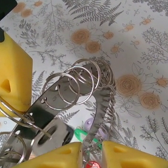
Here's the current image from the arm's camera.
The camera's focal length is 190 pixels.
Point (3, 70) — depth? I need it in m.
It's roughly 0.092 meters from the lens.
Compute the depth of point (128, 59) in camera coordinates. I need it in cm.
32.3 centimeters from the camera.
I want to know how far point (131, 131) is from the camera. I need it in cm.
I'd estimate 26.3 centimeters.
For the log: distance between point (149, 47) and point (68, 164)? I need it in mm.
I'd say 298 millimeters.
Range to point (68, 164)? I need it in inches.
Around 2.7 inches.
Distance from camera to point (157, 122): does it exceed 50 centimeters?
No.
